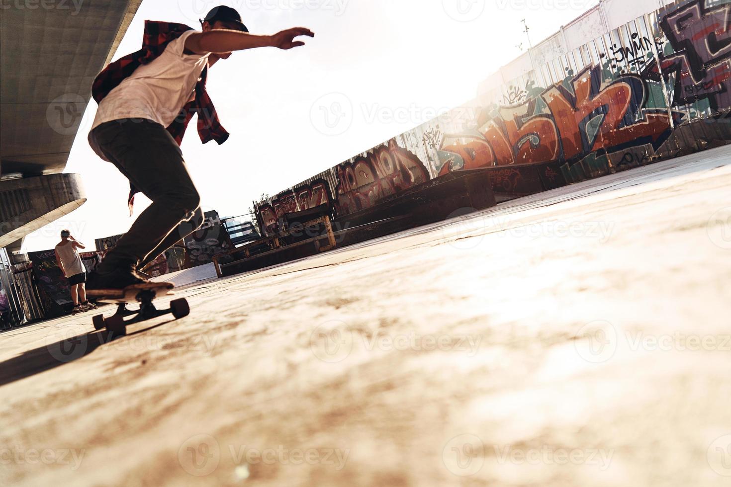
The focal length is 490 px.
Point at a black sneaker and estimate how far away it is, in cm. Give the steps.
Position in the image: (112, 280)
Opposite edges: (86, 284), (145, 280)
Size in the image = √((145 − 86)² + (284 − 280)²) = 59 px
Actual size ≈ 25.7 cm
Distance from the camera = focal length × actual size ÷ size in the image = 490 × 25.7 ÷ 59 = 213.4 cm
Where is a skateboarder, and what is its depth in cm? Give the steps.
Position in the image: (159, 128)
Opposite edges: (109, 288), (214, 8)
Size in the image = √((214 − 109)² + (288 − 8)²) = 299 px
Actual size ≈ 142.9 cm
Distance from the camera = focal length × actual size ÷ size in the image = 490 × 142.9 ÷ 299 = 234.2 cm
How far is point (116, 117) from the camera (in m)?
2.222
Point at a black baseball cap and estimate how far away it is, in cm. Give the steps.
Position in the image: (225, 17)
Opposite edges: (208, 12), (248, 29)
Size in the image = √((248 − 208)² + (29 − 12)²) = 43 px
Actual size ≈ 21.6 cm
Distance from the camera = focal length × actual size ÷ size in the image = 490 × 21.6 ÷ 43 = 246.1 cm
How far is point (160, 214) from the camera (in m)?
2.174
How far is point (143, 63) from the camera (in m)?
2.412
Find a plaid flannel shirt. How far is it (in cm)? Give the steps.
Position in the image: (147, 55)
Opposite edges: (135, 52), (219, 143)
Size in the image = √((219 − 135)² + (143 − 52)²) = 124 px
Actual size ≈ 60.8 cm
Distance from the camera = focal length × actual size ÷ size in the image = 490 × 60.8 ÷ 124 = 240.3 cm
